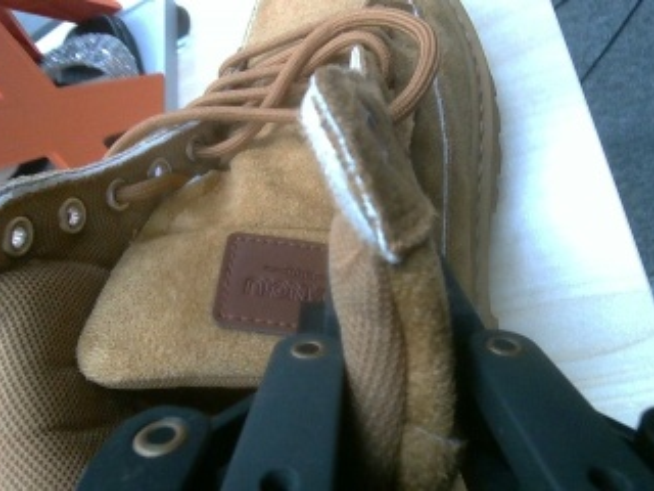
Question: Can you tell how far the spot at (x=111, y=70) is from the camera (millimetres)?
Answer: It's about 296 millimetres away.

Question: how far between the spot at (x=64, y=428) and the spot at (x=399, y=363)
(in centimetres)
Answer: The distance is about 7.3 centimetres.

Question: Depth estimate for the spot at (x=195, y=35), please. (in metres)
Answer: The depth is 0.326 metres.

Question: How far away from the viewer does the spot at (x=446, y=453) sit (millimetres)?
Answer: Its depth is about 66 millimetres.

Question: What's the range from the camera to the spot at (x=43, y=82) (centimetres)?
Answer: I'd estimate 23.8 centimetres.

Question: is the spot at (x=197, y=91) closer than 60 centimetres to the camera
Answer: yes

